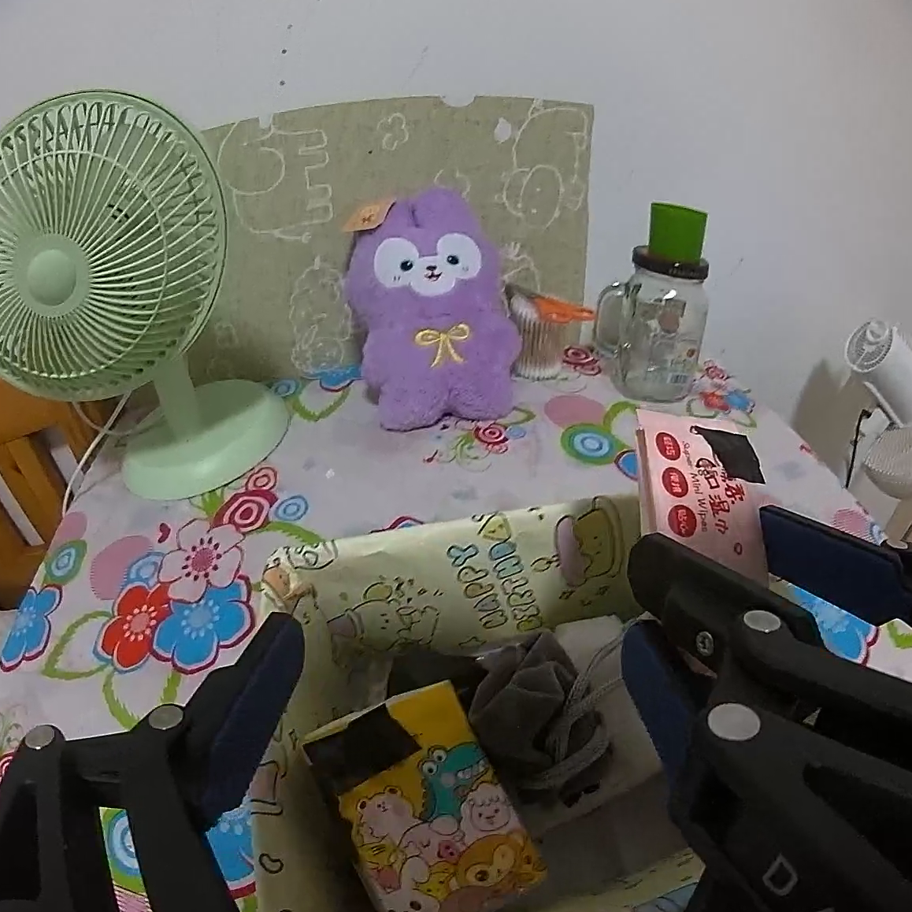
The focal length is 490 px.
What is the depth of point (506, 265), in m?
0.47
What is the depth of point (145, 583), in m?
0.28
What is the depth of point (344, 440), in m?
0.40
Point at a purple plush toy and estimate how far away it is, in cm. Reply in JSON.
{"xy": [421, 283], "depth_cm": 36.7}
